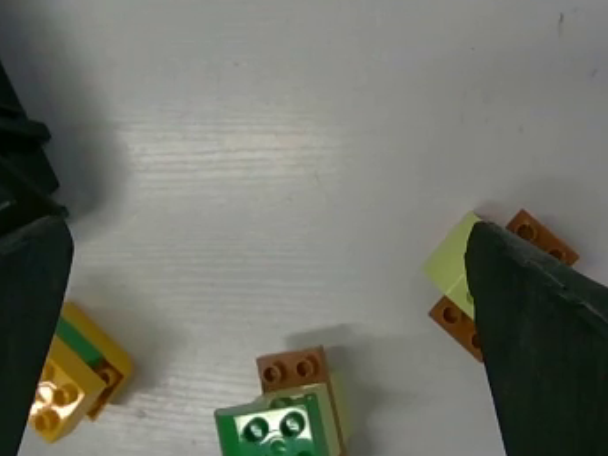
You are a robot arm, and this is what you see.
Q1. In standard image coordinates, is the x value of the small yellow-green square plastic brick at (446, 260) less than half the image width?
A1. no

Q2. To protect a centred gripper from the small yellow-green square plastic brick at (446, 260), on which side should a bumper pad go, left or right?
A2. right

